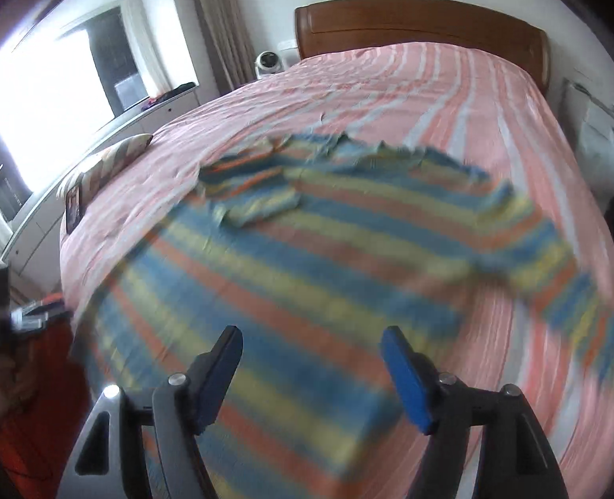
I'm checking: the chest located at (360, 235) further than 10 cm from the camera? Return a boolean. True
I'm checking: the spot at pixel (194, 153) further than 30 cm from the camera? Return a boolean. True
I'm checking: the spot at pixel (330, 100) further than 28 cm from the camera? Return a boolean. True
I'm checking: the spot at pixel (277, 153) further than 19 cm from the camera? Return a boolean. True
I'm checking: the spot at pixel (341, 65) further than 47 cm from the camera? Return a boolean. True
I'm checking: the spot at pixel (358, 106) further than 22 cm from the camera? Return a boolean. True
